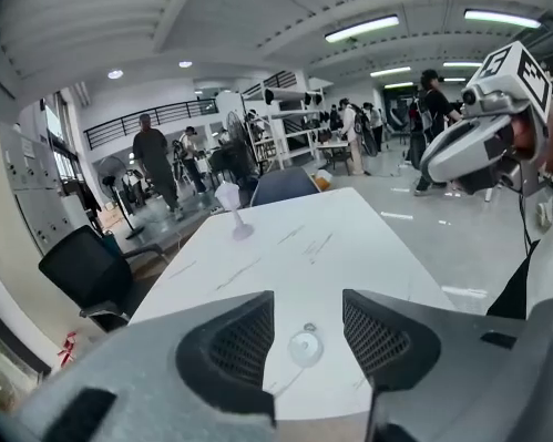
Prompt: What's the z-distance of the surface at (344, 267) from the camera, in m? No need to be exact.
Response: About 0.33 m.

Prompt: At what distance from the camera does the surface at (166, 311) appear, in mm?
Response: About 359 mm.

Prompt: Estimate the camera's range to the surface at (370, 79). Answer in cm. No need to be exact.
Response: About 333 cm.

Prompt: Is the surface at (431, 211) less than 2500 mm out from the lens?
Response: Yes.

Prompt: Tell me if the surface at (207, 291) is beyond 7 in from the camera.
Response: Yes.

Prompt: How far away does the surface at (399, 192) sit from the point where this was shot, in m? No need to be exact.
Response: About 1.94 m.

